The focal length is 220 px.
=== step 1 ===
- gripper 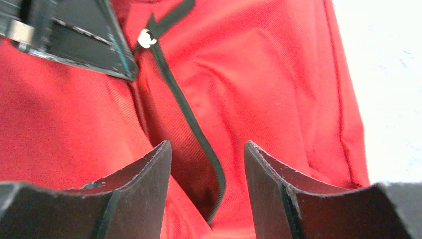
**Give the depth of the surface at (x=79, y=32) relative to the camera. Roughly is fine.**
about 6 in

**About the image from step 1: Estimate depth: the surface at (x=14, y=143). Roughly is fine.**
about 6 in

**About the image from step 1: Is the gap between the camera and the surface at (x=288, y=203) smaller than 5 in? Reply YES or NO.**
YES

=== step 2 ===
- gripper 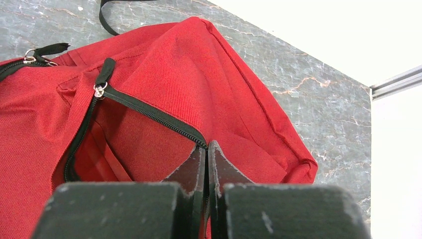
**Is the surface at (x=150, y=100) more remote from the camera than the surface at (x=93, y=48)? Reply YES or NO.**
NO

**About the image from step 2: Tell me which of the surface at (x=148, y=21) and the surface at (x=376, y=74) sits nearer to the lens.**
the surface at (x=148, y=21)

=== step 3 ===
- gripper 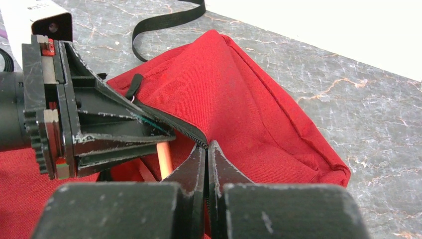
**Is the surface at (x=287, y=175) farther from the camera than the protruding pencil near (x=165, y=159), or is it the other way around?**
the surface at (x=287, y=175)

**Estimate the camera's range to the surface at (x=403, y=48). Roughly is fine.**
about 18 in

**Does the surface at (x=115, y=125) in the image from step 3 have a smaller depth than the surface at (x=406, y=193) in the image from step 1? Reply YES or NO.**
NO

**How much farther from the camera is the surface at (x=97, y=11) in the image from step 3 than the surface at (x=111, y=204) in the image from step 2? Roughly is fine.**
16 in

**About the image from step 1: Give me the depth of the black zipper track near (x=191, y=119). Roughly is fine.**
about 8 in

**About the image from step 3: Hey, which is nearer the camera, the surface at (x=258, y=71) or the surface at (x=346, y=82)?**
the surface at (x=258, y=71)

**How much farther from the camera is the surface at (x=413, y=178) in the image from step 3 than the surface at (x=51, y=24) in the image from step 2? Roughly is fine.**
2 in

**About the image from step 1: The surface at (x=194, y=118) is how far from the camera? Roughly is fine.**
about 8 in

